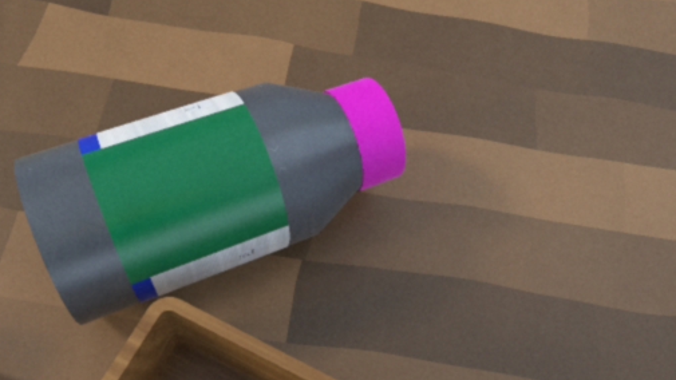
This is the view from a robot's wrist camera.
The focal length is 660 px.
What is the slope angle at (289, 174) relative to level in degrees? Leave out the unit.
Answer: 36
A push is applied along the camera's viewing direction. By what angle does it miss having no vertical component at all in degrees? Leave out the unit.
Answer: 62
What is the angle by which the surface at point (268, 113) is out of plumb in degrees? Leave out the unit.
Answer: 82
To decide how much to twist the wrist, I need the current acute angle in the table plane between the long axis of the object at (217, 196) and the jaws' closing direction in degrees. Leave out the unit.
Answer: 27
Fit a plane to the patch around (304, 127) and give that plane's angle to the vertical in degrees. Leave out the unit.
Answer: 62
